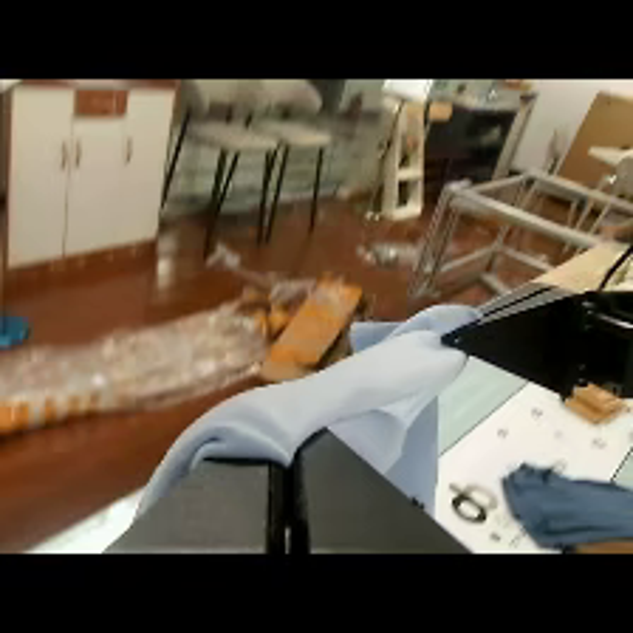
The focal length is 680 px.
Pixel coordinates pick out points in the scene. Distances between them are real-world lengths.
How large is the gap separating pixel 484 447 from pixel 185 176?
227.5cm

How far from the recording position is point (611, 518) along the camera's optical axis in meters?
1.252

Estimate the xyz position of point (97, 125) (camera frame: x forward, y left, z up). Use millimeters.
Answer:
(2473, 719, 736)

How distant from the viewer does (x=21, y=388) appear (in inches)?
77.68

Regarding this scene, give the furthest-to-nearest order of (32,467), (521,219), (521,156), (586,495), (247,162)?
(521,156), (247,162), (521,219), (32,467), (586,495)

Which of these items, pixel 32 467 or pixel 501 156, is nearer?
pixel 32 467

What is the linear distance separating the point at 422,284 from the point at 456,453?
187.9cm

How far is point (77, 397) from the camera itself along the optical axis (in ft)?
6.570

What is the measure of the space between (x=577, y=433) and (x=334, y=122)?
2.650 meters

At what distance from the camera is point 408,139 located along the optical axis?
4054 mm

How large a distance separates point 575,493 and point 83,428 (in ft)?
4.199

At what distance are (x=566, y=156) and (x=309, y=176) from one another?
1.898 metres

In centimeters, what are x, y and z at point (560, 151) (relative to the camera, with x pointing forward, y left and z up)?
(458.4, -179.7, 119.2)

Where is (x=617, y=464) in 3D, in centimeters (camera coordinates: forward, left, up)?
(142.9, -67.9, -29.0)

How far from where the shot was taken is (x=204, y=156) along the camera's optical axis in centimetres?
325.8

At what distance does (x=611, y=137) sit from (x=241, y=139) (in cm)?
258.3

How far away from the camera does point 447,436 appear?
139.4 cm

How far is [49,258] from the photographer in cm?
259.4

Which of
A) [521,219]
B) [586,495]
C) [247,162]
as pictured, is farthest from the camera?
[247,162]

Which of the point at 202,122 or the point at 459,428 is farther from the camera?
the point at 202,122

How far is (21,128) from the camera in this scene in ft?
7.433

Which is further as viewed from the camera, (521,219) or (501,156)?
(501,156)

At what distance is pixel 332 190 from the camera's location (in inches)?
157.25
